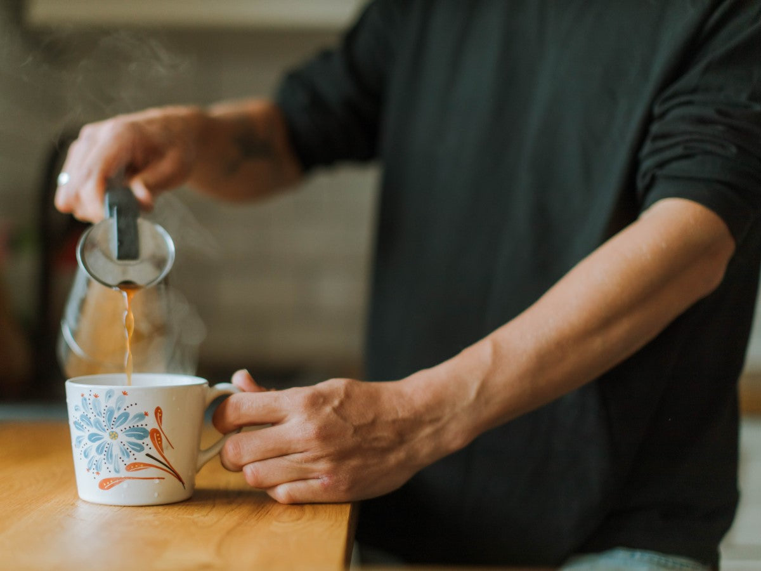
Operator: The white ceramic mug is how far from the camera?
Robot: 31.3 inches
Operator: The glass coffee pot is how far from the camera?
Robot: 36.5 inches
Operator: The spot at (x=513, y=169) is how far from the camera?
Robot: 45.2 inches
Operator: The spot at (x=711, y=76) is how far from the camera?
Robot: 38.0 inches
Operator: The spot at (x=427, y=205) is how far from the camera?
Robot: 47.8 inches
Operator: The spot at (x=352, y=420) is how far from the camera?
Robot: 32.5 inches
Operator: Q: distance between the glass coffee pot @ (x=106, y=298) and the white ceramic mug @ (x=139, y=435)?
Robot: 6.5 inches
